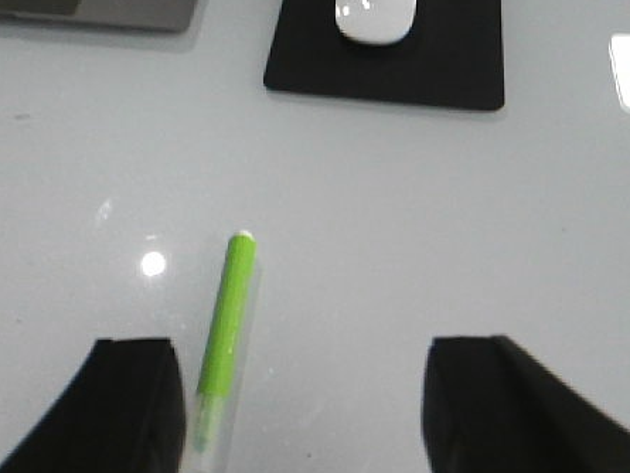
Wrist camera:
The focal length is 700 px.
### What's the difference between how far pixel (x=159, y=306) is and how far pixel (x=167, y=398) is from the camera? Reply in plain English.
About 0.276 m.

### Say whether pixel (x=281, y=99) sits closer to the lens than pixel (x=627, y=436) does.
no

### What's the distance from my viewpoint to pixel (x=433, y=347)? Reply in plain English.
Close to 0.116 m.

### Tell me how far into the scene pixel (x=50, y=99) sits, measured from the camera. Reply in plain English.
Somewhere near 0.461 m.

